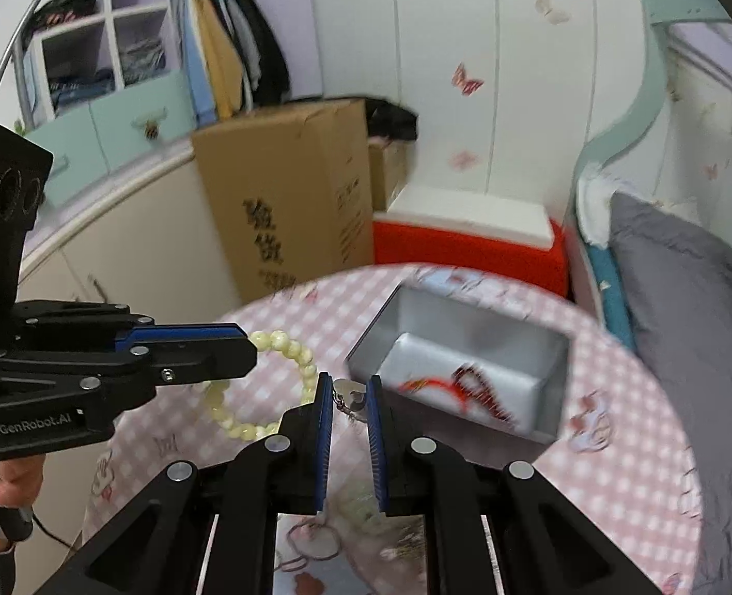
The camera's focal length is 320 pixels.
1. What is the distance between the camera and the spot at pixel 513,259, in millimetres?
1038 millimetres
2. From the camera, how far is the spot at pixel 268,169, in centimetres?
74.6 centimetres
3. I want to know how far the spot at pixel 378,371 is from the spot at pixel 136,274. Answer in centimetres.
82.3 centimetres
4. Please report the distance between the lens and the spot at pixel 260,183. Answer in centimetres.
78.6 centimetres
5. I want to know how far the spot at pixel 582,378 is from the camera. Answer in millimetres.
241 millimetres
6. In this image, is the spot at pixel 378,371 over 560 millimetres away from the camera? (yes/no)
no
